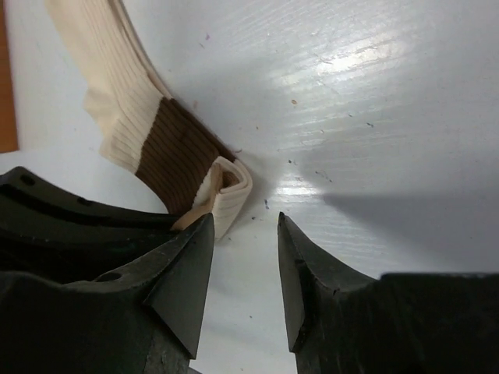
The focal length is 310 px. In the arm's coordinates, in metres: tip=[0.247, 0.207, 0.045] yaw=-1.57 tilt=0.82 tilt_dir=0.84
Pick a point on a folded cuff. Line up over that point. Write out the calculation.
Folded cuff: pixel (230, 191)
Going straight down, the gripper lands at: (287, 199)
Gap right in the image: about -0.024 m
Gap up in the image: about 0.006 m
Image right, in the arm's axes = (cos(yaw), sin(yaw)) = (cos(-1.57), sin(-1.57)) = (0.001, -1.000)
Image up, in the arm's axes = (-sin(yaw), cos(yaw)) = (1.000, 0.001)
Move = gap right * image right + gap up * image up = -0.024 * (0.001, -1.000) + 0.006 * (1.000, 0.001) = (0.006, 0.024) m
Goal = tip + move = (0.247, 0.207) + (0.006, 0.024) = (0.253, 0.231) m
Length of the move = sqrt(0.006^2 + 0.024^2) = 0.025 m
Lined up before moving (within 0.02 m)? 0.025 >= 0.02, so no
